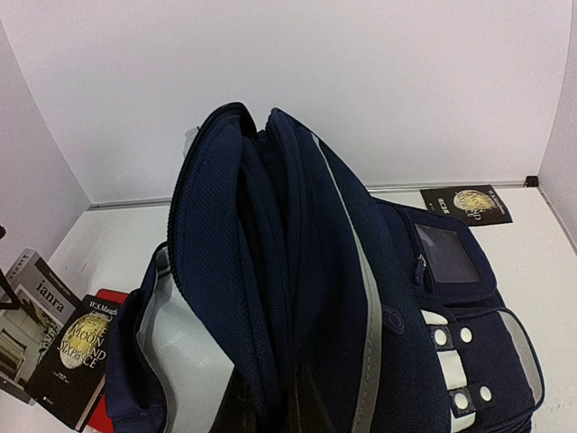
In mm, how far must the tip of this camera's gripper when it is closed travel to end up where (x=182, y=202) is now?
66

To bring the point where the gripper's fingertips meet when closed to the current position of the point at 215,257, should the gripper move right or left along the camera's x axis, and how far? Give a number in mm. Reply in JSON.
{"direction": "left", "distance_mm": 21}

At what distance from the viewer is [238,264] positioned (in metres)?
0.086

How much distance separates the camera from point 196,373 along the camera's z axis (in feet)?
0.936

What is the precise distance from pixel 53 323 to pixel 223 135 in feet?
1.672

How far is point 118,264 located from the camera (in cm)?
55.8

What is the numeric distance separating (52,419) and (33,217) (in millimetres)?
488

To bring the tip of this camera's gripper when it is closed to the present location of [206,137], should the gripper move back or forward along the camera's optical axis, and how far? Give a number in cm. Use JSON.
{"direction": "forward", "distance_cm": 2.5}

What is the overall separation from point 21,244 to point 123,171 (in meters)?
0.318

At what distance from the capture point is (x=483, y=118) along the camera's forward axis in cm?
46.7

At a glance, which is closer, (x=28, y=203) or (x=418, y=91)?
(x=418, y=91)

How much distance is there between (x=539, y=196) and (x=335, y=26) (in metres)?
0.507

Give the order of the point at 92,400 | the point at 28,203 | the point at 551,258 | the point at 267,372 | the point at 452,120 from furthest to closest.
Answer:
1. the point at 28,203
2. the point at 452,120
3. the point at 551,258
4. the point at 92,400
5. the point at 267,372

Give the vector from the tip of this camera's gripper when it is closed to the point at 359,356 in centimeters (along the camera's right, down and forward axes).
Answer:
(2.9, 0.5, 2.0)

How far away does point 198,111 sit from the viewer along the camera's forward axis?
1.821ft

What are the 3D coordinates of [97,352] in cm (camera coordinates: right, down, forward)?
(-27.1, 19.8, 37.2)

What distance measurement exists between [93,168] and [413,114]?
0.751 metres

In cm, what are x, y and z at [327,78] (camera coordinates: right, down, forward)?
(7.6, -23.1, 47.8)

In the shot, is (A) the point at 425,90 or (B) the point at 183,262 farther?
(A) the point at 425,90

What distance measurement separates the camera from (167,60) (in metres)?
0.489

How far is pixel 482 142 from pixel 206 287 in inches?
23.77

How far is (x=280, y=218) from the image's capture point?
111 millimetres

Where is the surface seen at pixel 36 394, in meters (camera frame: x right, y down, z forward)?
(-0.370, 0.267, 0.312)

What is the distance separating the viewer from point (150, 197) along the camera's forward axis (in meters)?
0.733

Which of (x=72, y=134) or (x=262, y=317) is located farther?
(x=72, y=134)

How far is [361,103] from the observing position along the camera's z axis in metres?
0.498

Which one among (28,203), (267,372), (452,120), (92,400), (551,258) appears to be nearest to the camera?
(267,372)
